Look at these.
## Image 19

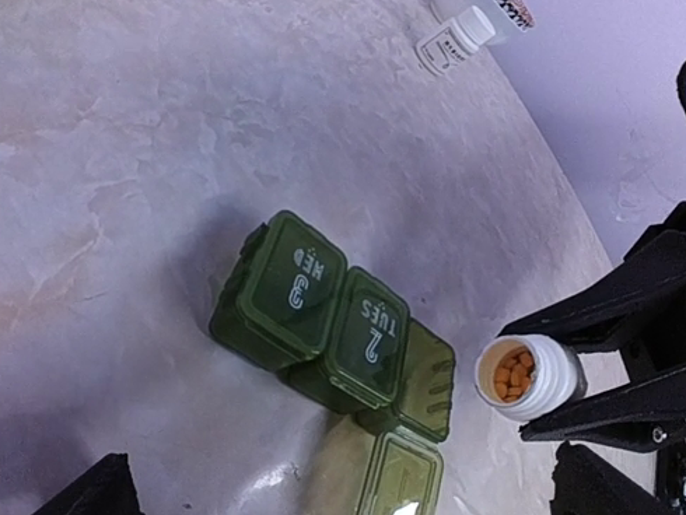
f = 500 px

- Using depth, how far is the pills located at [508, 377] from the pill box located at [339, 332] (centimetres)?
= 5.4
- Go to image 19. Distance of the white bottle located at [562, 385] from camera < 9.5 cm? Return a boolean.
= False
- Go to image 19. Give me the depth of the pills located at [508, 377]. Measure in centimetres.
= 14.2
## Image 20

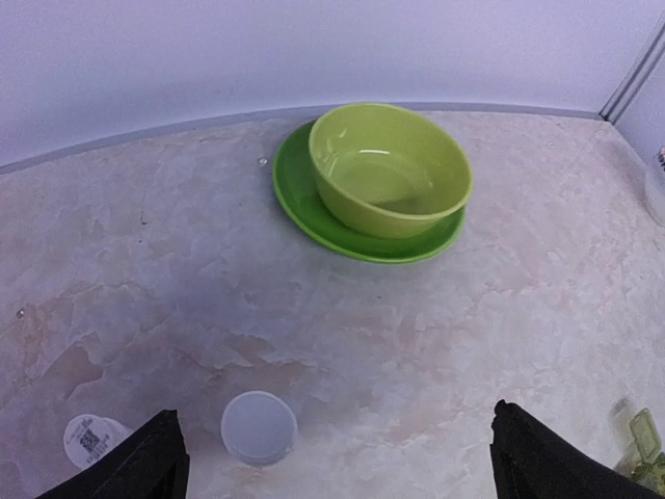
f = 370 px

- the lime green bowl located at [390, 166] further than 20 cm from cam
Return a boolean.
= True
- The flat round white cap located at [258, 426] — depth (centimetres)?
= 12.8
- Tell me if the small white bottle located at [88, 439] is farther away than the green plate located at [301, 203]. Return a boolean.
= False
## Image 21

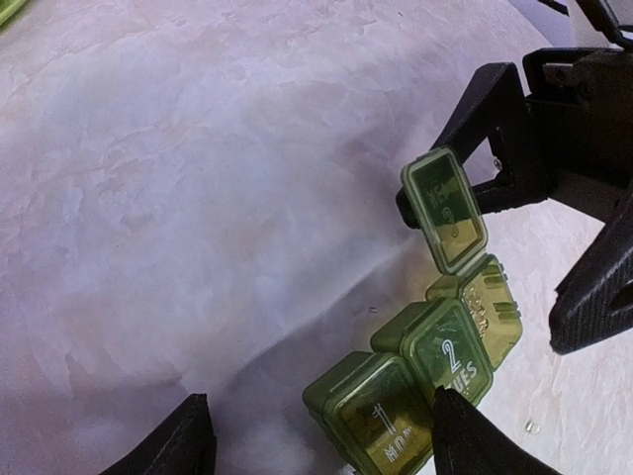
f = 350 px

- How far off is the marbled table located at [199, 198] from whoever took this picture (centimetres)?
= 12.2
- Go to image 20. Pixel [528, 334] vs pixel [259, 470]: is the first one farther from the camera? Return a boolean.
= True
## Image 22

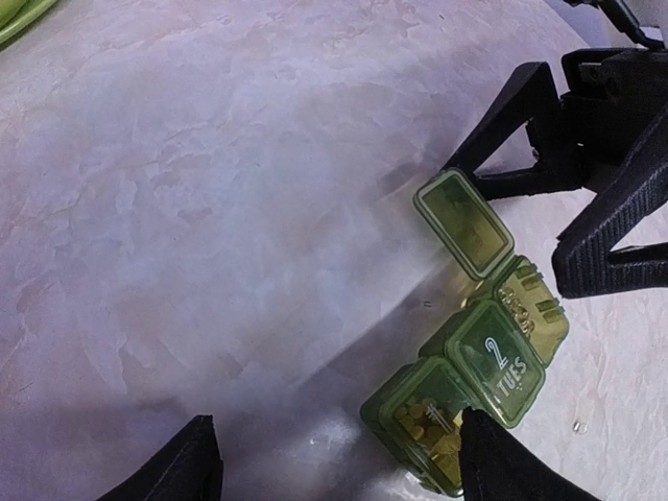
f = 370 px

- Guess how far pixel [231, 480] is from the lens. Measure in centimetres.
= 9.5
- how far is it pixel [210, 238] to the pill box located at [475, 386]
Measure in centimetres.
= 9.9
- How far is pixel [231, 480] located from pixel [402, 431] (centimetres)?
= 5.5
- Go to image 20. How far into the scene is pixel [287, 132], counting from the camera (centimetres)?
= 31.1
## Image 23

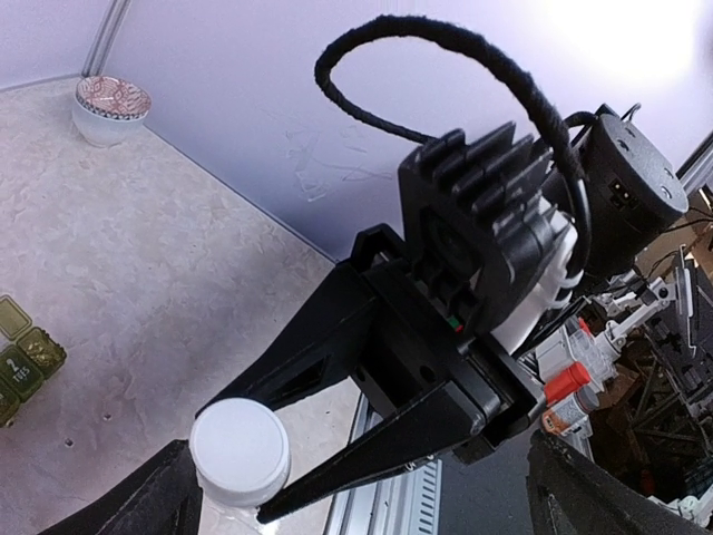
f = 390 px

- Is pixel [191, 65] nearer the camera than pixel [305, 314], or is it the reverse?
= pixel [305, 314]
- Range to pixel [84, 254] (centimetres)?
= 34.3
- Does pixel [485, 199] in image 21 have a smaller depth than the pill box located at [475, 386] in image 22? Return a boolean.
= False
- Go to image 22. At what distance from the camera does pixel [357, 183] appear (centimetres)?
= 14.7
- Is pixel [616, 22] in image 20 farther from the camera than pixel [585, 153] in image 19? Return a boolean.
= False
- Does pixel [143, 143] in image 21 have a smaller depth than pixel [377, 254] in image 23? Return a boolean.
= True
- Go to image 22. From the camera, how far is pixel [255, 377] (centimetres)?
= 11.0
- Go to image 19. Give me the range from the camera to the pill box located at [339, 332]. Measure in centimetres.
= 14.3
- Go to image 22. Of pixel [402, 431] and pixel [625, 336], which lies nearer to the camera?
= pixel [402, 431]
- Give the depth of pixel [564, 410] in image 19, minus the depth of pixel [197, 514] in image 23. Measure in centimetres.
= 5.0
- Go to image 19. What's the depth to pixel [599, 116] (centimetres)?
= 59.3
